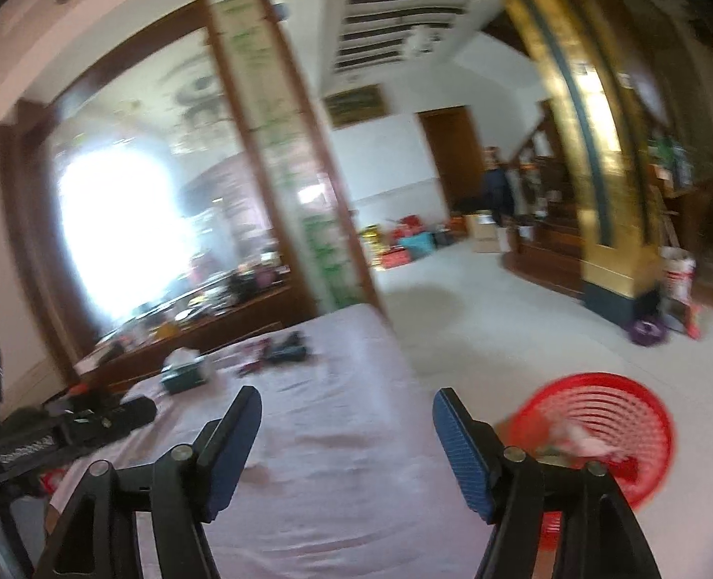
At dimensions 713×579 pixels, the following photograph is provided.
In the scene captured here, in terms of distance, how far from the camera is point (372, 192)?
4.470 meters

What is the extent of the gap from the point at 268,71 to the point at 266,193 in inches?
22.11

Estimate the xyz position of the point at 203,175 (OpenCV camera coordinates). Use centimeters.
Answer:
(-71.9, -55.5, 126.0)

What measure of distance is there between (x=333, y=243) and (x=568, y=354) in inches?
55.42

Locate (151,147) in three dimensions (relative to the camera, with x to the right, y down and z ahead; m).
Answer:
(-0.990, -0.717, 1.139)

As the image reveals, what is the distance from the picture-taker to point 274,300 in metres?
1.080

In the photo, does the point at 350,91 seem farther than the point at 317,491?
Yes

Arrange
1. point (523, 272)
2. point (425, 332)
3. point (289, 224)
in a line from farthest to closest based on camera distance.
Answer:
point (523, 272) > point (425, 332) > point (289, 224)

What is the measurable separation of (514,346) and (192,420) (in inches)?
68.76

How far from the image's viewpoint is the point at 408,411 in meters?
0.421

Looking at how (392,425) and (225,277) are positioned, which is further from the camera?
(225,277)

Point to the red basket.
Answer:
(596, 429)

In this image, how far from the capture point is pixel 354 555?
220mm

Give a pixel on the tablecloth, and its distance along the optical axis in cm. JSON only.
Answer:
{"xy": [352, 464], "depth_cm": 35.2}

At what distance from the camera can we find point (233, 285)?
1.122m

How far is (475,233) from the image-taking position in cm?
346.7

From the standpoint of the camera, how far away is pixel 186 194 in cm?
127.0

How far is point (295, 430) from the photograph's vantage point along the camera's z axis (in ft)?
1.508

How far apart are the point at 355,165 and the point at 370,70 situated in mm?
1666
